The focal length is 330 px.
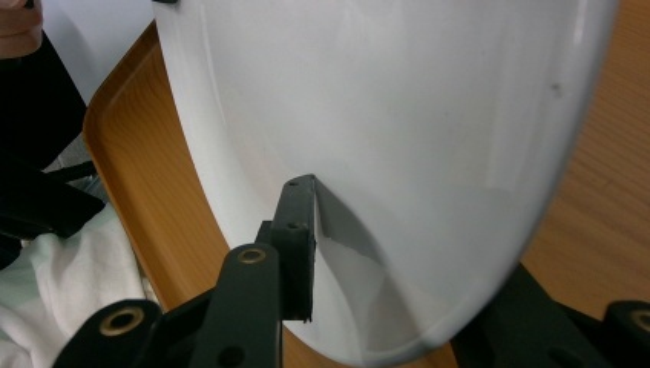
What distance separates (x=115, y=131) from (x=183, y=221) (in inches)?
4.36

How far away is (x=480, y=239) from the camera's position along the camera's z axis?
0.202 ft

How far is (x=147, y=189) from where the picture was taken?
217mm

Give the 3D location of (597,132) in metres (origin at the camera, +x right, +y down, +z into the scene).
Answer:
(0.102, -0.019, 0.123)

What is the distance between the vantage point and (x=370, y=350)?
0.081 meters

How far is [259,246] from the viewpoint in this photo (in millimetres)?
71

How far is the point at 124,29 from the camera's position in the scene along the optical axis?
29.2cm

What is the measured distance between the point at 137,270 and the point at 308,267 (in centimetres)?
20.5

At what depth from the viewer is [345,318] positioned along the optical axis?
9.0 centimetres

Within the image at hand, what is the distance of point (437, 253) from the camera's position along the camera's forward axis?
7.1cm

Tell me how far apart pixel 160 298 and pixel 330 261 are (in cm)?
12.5

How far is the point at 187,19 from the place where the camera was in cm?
17.9

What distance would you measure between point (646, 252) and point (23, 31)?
303mm

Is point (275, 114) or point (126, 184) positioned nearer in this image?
point (275, 114)

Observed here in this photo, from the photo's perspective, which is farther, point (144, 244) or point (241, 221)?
point (144, 244)

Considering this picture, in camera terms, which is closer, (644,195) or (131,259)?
(644,195)

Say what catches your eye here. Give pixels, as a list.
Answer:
- plate [399,115]

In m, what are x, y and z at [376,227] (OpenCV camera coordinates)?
(0.014, 0.012, 0.088)
